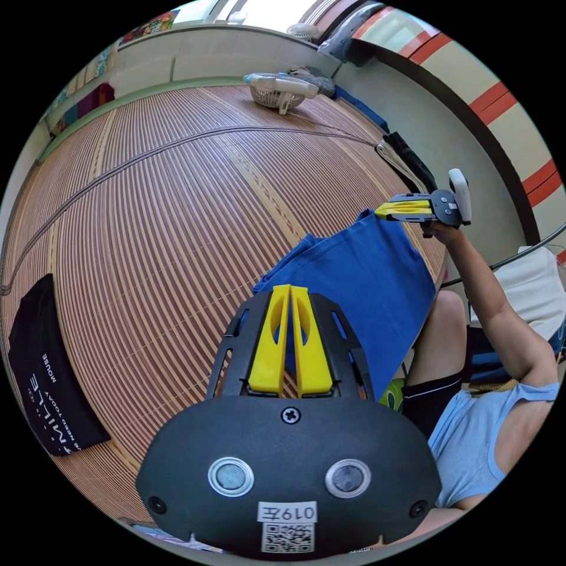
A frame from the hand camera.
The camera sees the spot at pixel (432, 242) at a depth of 25.9 inches.
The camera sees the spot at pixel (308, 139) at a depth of 19.7 inches.
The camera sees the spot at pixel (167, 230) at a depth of 9.9 inches.
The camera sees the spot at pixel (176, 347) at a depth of 8.7 inches.
